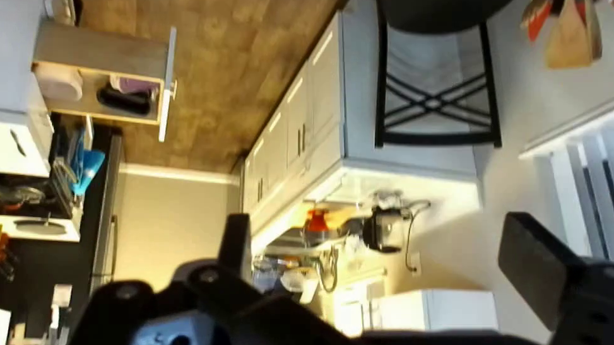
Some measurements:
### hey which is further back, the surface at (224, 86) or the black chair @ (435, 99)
the surface at (224, 86)

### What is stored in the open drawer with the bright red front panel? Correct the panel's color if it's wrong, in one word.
White

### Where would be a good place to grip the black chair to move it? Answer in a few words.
By its backrest frame

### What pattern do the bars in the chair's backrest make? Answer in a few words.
A crossed X shape

